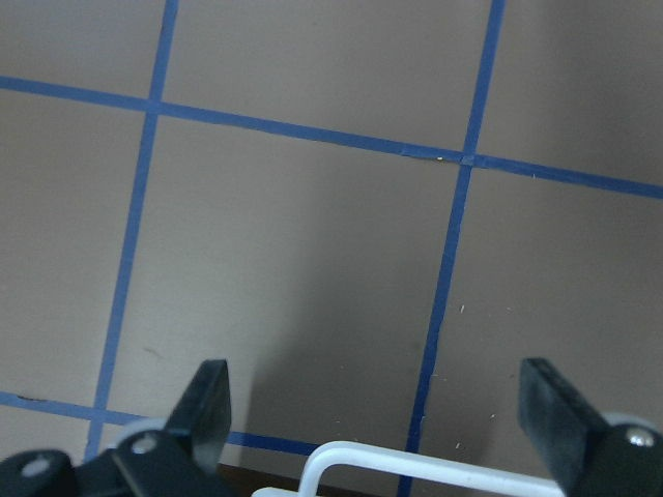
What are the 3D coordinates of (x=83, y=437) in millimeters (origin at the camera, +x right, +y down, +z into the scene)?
(-196, 146, 369)

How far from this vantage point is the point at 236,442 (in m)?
0.37

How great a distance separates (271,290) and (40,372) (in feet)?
0.61

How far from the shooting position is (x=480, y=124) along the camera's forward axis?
0.37 metres

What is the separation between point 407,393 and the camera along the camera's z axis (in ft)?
1.22

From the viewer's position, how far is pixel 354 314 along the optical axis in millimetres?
370

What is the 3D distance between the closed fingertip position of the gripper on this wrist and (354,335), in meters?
0.21

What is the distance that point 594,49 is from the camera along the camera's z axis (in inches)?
14.60

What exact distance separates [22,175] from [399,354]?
31.9 centimetres

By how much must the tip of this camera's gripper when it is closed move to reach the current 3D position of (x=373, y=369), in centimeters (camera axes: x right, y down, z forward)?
(1.4, 5.5, 21.1)

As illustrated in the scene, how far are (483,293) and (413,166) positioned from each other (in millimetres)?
111

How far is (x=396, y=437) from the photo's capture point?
37.0 centimetres

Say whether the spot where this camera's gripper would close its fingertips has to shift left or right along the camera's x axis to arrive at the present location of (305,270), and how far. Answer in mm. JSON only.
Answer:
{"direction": "left", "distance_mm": 38}

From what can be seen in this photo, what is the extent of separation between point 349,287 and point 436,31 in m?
0.21

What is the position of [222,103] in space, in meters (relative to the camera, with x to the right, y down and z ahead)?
(-0.090, -0.110, 0.370)

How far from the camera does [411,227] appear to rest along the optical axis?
371 mm

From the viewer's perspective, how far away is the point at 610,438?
0.10m

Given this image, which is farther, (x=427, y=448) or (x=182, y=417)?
(x=427, y=448)

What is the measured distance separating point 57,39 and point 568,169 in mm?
403

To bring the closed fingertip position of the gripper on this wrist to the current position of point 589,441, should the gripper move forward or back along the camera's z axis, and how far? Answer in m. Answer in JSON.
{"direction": "back", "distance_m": 0.055}

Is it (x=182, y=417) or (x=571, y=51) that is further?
(x=571, y=51)

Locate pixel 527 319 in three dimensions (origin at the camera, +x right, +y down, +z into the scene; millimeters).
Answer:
(144, 55, 371)

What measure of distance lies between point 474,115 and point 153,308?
286 millimetres

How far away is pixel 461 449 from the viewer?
37.1 cm

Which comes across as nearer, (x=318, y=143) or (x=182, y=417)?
(x=182, y=417)
